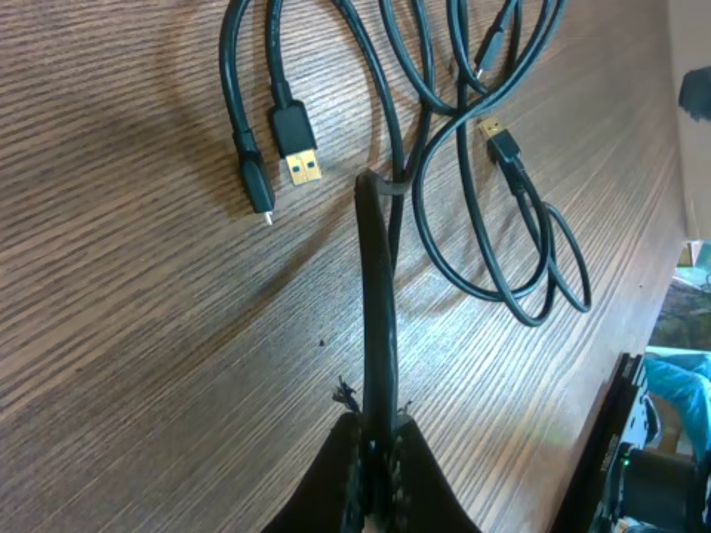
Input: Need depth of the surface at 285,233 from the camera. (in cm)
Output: The range from the camera to the surface at 285,233 is 19.9cm.
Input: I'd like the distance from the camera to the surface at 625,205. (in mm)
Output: The surface at 625,205 is at a depth of 528mm.
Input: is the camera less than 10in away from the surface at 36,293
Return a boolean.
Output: true
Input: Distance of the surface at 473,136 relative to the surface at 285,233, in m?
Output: The straight-line distance between the surface at 285,233 and the surface at 473,136 is 0.158m.
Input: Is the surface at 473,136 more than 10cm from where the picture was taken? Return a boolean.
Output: true
